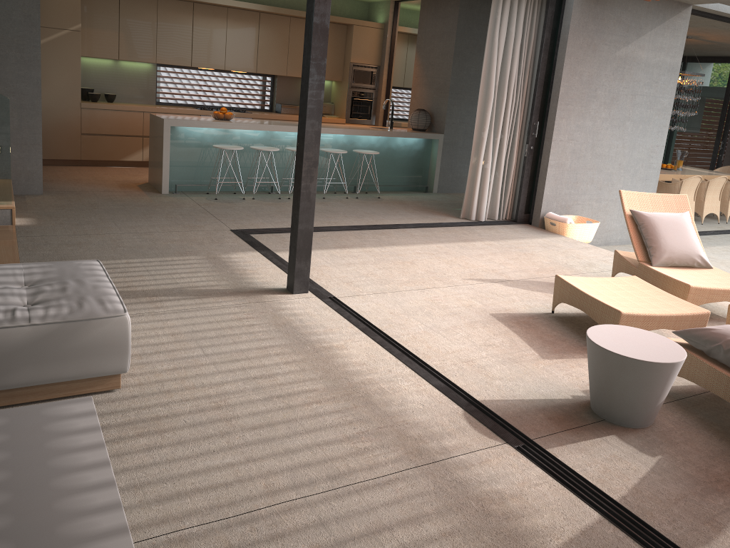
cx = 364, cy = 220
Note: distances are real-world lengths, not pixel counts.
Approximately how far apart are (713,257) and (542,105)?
3.29 meters

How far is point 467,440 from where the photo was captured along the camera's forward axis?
283cm

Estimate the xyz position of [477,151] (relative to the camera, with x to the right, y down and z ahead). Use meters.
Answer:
(1.37, -0.85, 7.68)

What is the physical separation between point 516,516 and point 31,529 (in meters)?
1.63

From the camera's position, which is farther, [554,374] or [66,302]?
[554,374]

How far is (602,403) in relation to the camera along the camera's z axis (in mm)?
3168

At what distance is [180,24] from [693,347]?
833cm

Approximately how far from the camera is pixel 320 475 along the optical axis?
2482 millimetres

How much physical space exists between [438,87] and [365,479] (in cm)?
781

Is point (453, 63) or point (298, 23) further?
point (298, 23)

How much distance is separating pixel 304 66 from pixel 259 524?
2959mm

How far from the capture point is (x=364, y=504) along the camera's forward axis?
2.34 metres

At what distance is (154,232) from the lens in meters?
5.85

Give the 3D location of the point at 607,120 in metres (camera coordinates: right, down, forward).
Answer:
(3.10, -1.28, 8.06)

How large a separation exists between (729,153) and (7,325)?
19.7 meters

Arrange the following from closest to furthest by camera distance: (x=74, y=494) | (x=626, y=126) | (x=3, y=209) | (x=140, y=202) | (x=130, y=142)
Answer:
1. (x=74, y=494)
2. (x=3, y=209)
3. (x=140, y=202)
4. (x=626, y=126)
5. (x=130, y=142)

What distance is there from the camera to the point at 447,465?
263 centimetres

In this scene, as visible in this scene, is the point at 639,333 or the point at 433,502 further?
the point at 639,333

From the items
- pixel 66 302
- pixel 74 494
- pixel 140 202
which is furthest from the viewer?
pixel 140 202

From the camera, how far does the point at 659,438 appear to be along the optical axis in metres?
3.05

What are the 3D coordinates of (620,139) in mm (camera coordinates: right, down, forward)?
(3351, -1069, 8259)

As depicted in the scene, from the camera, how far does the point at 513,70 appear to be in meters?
7.55

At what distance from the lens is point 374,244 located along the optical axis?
247 inches
